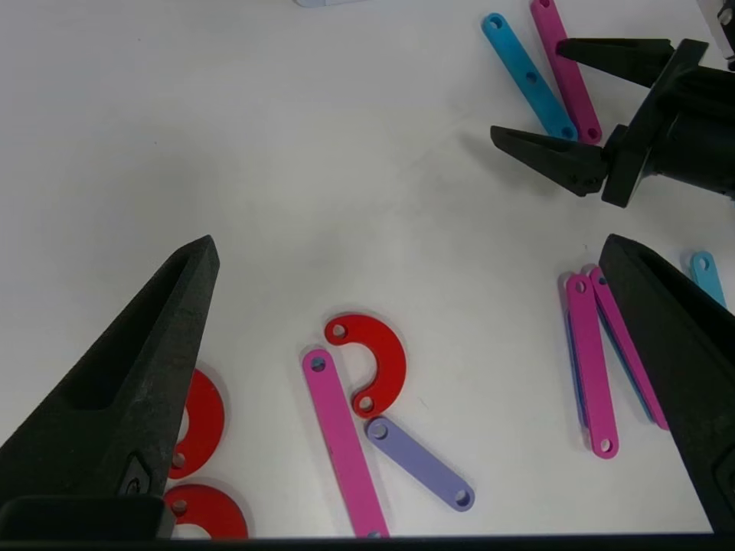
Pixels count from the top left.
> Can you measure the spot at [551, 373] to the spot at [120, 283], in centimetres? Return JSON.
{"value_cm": 29.8}
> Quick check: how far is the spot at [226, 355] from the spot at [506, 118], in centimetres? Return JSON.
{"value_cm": 27.1}
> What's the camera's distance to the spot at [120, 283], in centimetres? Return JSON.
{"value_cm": 31.3}
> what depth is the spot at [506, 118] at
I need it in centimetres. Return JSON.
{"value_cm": 38.0}
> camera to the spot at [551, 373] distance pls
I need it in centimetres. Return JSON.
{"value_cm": 35.3}
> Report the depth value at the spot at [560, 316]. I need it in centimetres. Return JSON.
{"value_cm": 36.1}
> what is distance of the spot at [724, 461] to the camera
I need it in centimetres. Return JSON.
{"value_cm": 8.3}
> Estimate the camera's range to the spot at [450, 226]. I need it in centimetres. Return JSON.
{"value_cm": 35.7}
